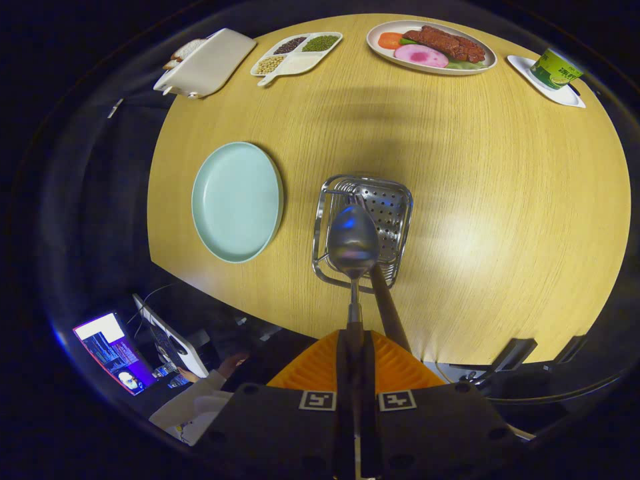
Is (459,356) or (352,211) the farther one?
(459,356)

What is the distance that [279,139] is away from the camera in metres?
0.290

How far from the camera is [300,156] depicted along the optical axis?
0.922 feet

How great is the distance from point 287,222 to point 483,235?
0.260 meters

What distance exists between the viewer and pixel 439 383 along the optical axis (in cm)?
6.2

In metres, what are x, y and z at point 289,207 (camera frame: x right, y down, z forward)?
(-0.044, -0.052, 0.303)

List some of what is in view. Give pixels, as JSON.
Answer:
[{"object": "brown handle", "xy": [387, 306]}, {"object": "wire cutlery holder", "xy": [387, 213]}]

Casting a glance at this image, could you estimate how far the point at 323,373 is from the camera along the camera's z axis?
0.084 meters

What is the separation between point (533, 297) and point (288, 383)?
1.082 feet

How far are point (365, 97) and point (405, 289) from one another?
0.991 feet

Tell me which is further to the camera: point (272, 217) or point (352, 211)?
point (272, 217)

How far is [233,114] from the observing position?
0.321 meters

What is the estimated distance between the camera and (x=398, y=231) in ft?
0.770

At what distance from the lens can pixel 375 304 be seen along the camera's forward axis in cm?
28.9

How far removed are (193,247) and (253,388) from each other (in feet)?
1.416

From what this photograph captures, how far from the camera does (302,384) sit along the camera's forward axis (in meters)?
0.075

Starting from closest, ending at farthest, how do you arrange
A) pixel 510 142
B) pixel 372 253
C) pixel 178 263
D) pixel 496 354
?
pixel 372 253 → pixel 510 142 → pixel 496 354 → pixel 178 263

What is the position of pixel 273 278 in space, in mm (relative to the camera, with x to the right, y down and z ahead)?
(-77, 70, 344)
